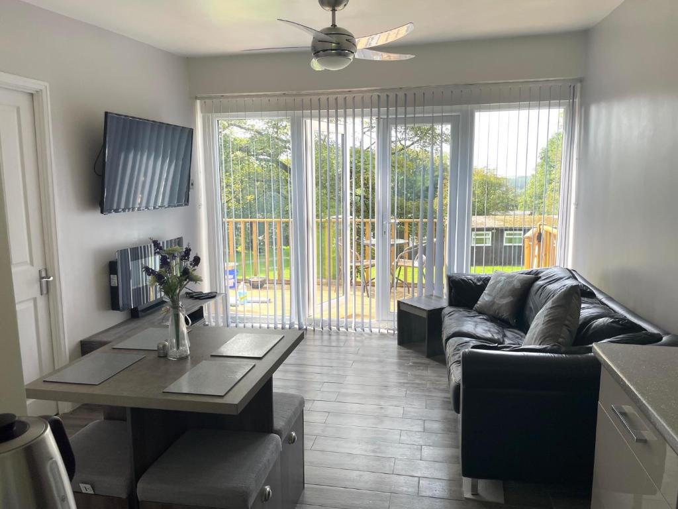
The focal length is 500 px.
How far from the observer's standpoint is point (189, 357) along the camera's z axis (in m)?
2.23

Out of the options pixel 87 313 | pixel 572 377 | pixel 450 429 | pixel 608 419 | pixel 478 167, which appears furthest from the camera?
pixel 478 167

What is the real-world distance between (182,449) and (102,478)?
0.95 ft

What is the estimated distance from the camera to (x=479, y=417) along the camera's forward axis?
2.36 meters

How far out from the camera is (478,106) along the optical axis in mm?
4676

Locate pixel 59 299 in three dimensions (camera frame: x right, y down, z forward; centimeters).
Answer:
(-192, 31, 344)

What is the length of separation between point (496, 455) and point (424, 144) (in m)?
3.14

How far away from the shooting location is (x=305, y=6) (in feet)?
11.5

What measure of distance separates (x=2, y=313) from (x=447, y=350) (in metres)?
3.04

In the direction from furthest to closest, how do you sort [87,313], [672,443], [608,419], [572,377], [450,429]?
[87,313]
[450,429]
[572,377]
[608,419]
[672,443]

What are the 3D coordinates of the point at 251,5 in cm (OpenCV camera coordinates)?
(-61, -172, 348)

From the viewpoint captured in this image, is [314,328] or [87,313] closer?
[87,313]

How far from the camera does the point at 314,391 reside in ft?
12.4

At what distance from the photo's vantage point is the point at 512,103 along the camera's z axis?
15.0ft

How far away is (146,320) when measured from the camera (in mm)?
4164

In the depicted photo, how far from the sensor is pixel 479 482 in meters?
2.57

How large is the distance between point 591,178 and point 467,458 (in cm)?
284

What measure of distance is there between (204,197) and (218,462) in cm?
386

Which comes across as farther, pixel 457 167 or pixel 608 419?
pixel 457 167

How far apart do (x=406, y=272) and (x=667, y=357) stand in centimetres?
337

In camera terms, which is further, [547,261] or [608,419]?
[547,261]

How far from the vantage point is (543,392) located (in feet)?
7.53

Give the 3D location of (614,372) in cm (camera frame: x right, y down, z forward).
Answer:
(88, 38, 160)
